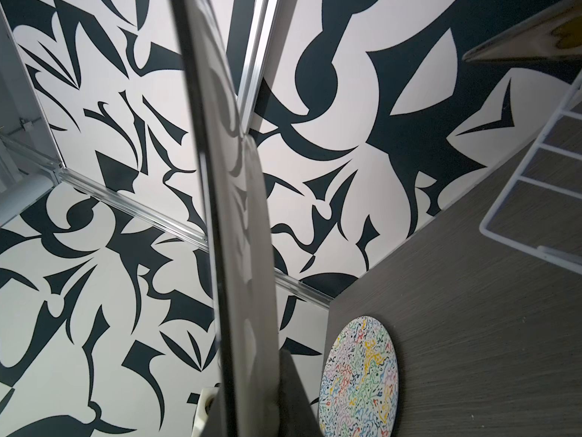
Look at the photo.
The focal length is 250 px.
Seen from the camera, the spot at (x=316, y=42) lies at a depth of 15.5 inches.
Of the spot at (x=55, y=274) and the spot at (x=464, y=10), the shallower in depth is the spot at (x=464, y=10).
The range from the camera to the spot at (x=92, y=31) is 16.9 inches.
